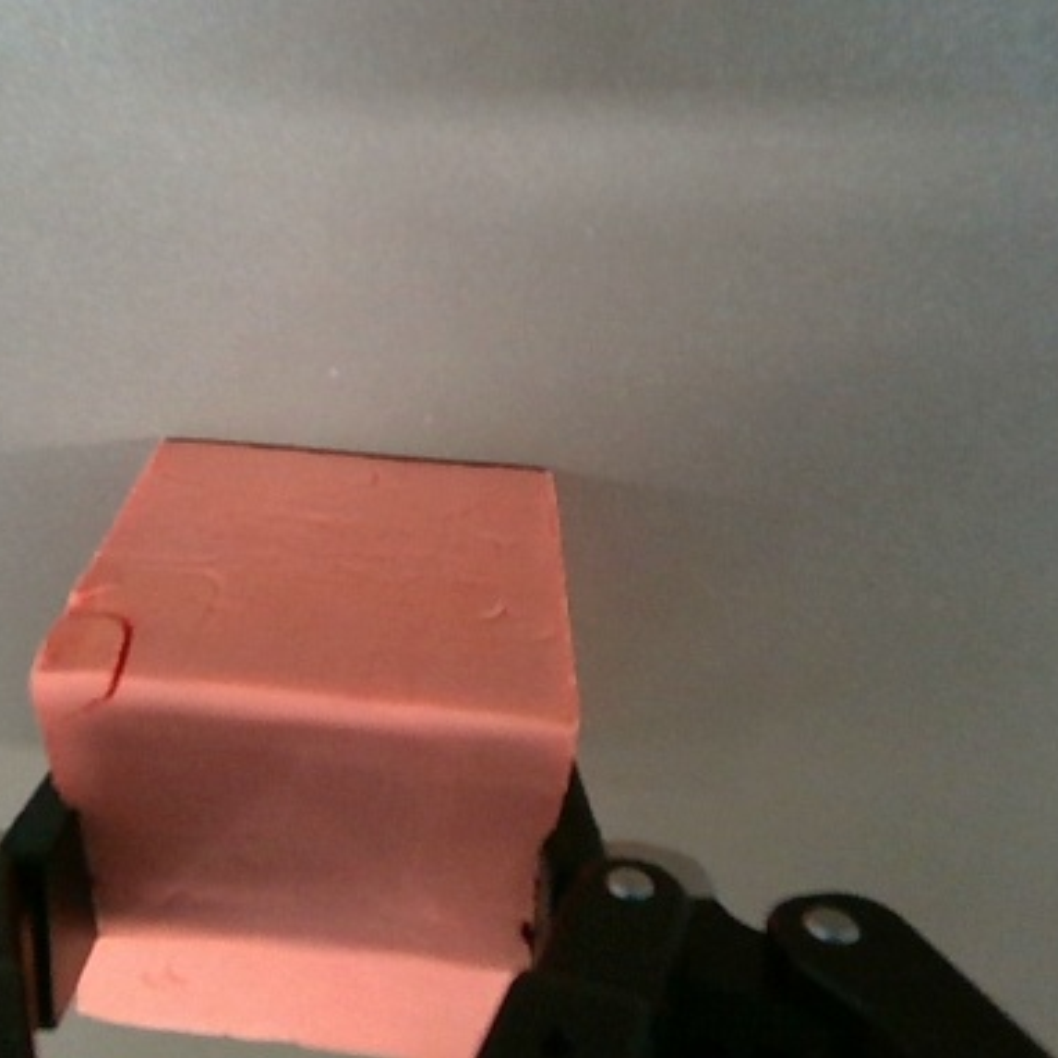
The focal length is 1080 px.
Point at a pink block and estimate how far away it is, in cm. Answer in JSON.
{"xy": [303, 679], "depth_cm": 12.3}
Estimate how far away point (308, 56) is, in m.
0.147
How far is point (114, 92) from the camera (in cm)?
15.1
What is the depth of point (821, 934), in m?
0.104
